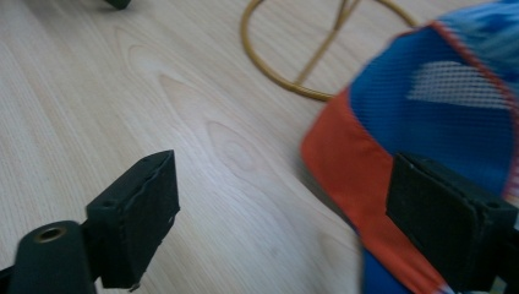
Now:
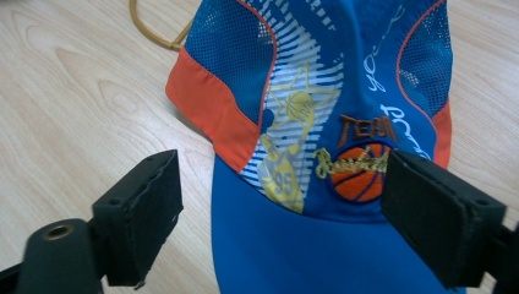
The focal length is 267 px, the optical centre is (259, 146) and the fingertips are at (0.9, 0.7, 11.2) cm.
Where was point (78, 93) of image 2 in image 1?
[184, 135]
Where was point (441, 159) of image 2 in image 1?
out of view
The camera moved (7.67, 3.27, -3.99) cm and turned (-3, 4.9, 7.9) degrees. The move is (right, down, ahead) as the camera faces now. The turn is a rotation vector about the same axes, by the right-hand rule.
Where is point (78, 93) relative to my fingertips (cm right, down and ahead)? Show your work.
In image 1: (184, 135)
Lens distortion: small
Corrected for the turn = (184, 135) rotated by (3, -4.9, -7.9) degrees = (157, 133)
Shift in x = 157 − 78 = 79 px
Pixels from centre = 157 − 259 = -102 px
Depth = (focal length × move right − pixels from centre × move ahead) / shift = (267 × 7.67 − (-102) × (-3.99)) / 79 = (2047.89 − 406.98) / 79 = 1640.91 / 79 = 20.8 cm
Right of the camera = (x − centre x) × depth / focal length = (78 − 259) × 20.8 / 267 = -14.1 cm
Down from the camera = (y − centre y) × depth / focal length = (93 − 146) × 20.8 / 267 = -4.1 cm
From the fingertips = (right, down, depth) − fingertips = (-14.1, -4.1, 20.8) − (0.9, 0.7, 11.2) = (-15.0, -4.8, 9.6) cm
Between the fingers? no
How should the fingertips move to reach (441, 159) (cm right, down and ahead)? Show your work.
In image 1: out of view, so can't triangulate
Depth by eye ≈ 18.0 cm
Right of the camera = (x − centre x) × depth / focal length = (441 − 259) × 18.0 / 267 = 12.3 cm
Down from the camera = (y − centre y) × depth / focal length = (159 − 146) × 18.0 / 267 = 0.9 cm
From the fingertips = (right, down, depth) − fingertips = (12.3, 0.9, 18.0) − (0.9, 0.7, 11.2) = (11.4, 0.2, 6.8) cm
Between the fingers? no
